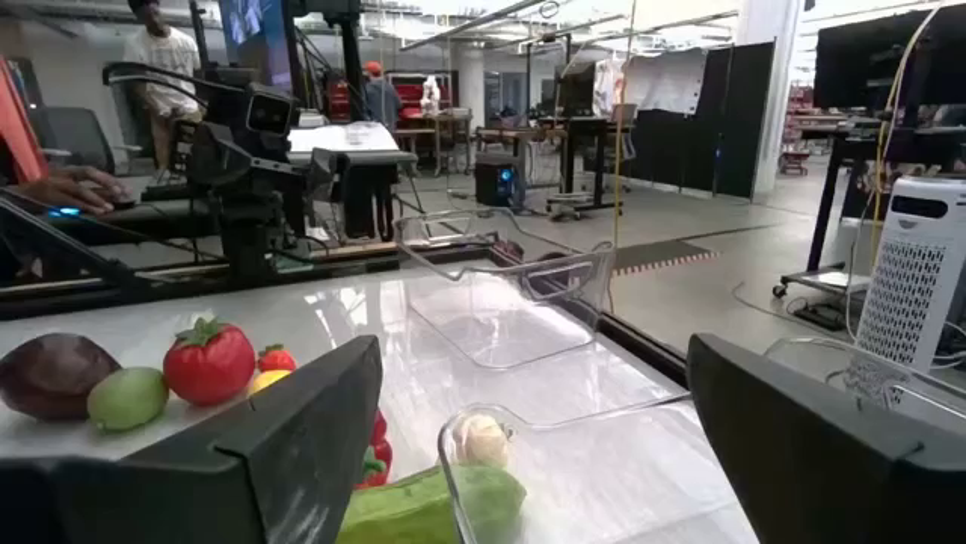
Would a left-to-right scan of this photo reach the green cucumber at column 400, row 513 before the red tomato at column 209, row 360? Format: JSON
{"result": "no"}
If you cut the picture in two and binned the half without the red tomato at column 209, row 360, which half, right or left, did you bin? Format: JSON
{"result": "right"}
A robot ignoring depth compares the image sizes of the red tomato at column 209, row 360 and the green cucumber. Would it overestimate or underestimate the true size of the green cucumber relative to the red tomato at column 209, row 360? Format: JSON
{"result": "overestimate"}
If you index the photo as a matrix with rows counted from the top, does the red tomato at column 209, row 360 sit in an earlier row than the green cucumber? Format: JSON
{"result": "yes"}
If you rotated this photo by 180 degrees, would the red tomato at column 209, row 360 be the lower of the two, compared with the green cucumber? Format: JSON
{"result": "yes"}
